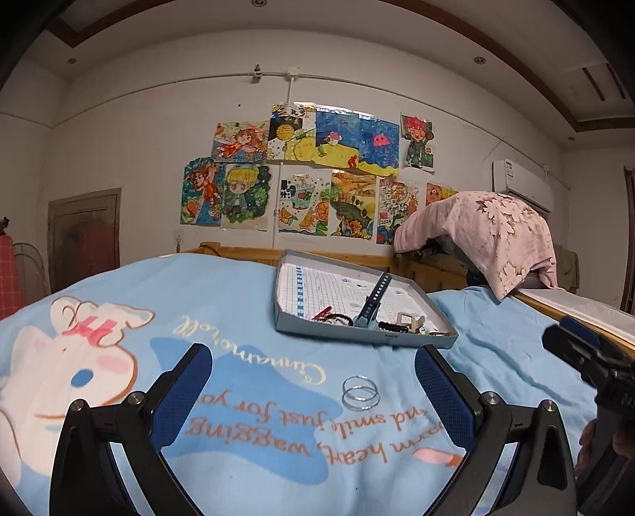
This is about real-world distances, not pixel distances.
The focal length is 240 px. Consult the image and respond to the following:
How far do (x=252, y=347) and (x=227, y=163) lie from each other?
1.17 meters

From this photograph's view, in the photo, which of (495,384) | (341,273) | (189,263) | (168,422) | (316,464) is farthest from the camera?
(341,273)

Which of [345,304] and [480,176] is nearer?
[345,304]

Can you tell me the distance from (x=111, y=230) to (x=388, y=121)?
1833 mm

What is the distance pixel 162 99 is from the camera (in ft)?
3.27

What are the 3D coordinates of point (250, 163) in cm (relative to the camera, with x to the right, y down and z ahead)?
(-33.4, -59.9, 117.2)

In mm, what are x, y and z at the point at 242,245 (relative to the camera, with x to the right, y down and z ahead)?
(-379, -163, 1260)

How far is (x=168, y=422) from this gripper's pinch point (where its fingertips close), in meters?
0.09

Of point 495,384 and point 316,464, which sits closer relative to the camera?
point 316,464

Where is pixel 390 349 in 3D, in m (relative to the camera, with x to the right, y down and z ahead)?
(0.127, 0.120, 0.378)

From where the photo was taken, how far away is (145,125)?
1.02 metres

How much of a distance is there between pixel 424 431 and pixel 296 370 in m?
0.17

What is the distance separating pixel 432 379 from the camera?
88 millimetres

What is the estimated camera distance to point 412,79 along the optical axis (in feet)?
3.72

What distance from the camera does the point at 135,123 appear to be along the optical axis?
3.294ft

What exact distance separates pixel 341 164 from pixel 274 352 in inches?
46.23

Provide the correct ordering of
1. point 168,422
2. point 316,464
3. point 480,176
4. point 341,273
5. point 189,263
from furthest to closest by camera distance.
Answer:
point 480,176, point 341,273, point 189,263, point 316,464, point 168,422

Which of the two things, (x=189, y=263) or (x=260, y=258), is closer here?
(x=189, y=263)

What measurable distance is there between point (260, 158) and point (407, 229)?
2.782ft

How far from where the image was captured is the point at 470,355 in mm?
355

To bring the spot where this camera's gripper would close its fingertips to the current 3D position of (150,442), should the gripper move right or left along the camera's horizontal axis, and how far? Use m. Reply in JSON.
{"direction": "left", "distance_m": 0.045}

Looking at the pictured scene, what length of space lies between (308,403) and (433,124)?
5.493ft

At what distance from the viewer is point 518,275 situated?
1.744ft

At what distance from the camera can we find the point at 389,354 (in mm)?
363

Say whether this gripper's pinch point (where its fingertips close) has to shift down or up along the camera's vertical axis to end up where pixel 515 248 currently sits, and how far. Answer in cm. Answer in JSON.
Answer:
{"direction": "up", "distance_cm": 11.9}

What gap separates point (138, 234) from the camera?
3.831 feet

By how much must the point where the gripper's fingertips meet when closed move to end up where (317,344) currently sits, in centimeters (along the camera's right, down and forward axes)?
(0.6, 6.6, 22.2)
